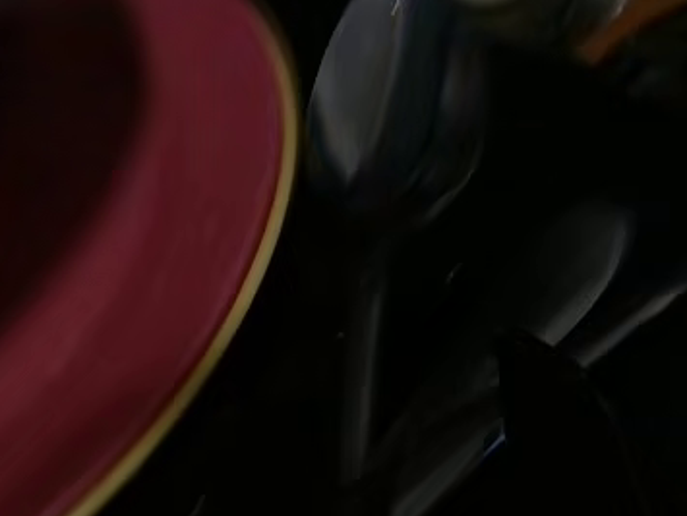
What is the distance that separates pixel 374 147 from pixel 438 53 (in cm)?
2.2

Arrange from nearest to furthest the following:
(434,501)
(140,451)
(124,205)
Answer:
1. (434,501)
2. (140,451)
3. (124,205)

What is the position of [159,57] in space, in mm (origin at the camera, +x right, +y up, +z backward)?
(-48, 52, -203)

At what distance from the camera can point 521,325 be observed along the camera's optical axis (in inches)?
5.07

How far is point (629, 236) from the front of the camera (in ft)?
0.437

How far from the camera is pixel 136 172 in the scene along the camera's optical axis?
0.186 m

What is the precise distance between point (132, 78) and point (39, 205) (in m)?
0.042

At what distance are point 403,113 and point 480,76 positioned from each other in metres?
0.018

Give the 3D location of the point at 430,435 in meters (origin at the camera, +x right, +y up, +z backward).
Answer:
(0.011, -0.023, -0.099)

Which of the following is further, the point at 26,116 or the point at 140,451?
the point at 26,116

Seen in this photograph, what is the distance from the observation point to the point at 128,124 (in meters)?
0.196

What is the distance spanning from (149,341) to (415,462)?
0.243 feet

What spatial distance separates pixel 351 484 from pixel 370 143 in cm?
6.7

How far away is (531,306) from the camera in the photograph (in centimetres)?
13.0

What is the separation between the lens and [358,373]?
0.368ft

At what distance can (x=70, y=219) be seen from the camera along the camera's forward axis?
0.606 ft

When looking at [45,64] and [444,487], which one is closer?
[444,487]

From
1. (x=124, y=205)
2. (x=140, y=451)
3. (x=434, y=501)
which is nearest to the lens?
(x=434, y=501)

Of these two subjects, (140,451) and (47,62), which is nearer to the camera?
(140,451)

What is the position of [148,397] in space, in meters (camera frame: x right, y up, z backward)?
(-0.036, -0.026, -0.143)

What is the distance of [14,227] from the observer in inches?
7.37

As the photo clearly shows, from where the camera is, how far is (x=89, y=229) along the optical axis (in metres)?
0.181

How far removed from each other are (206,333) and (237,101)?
0.063 m
